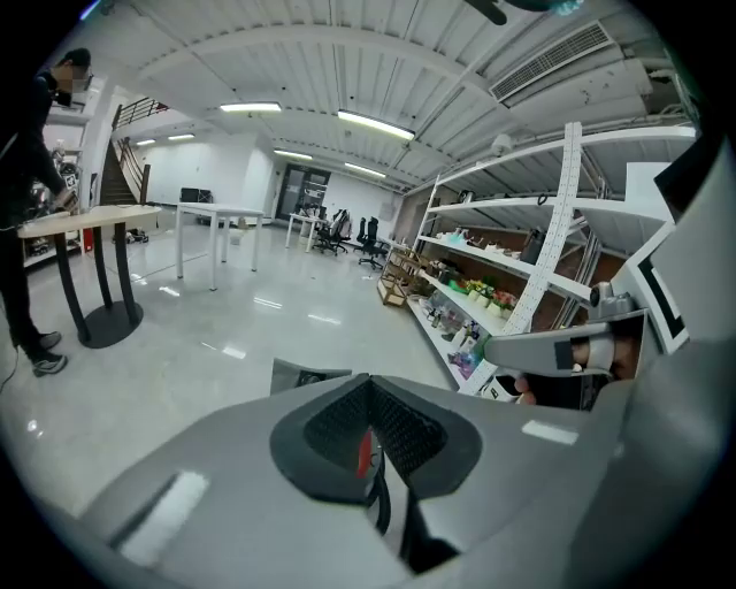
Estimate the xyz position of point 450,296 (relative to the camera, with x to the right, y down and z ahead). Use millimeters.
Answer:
(751, 37, 1441)

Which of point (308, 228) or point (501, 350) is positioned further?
point (308, 228)

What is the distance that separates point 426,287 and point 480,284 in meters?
0.983

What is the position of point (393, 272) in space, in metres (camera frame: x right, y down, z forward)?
(0.415, -0.291, 2.483)

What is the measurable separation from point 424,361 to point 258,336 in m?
1.357

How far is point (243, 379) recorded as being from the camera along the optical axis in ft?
2.514

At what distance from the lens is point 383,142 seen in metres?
3.128

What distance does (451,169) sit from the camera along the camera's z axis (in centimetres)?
301.9

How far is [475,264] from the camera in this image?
1.952 metres

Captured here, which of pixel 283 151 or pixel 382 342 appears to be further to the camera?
pixel 283 151

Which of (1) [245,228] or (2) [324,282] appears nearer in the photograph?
(2) [324,282]

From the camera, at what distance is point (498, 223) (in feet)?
5.096

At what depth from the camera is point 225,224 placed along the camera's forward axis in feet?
5.814

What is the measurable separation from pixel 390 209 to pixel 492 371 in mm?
5813

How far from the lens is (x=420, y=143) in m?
2.742

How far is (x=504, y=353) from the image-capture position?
108 millimetres

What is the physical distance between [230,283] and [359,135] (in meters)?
3.878
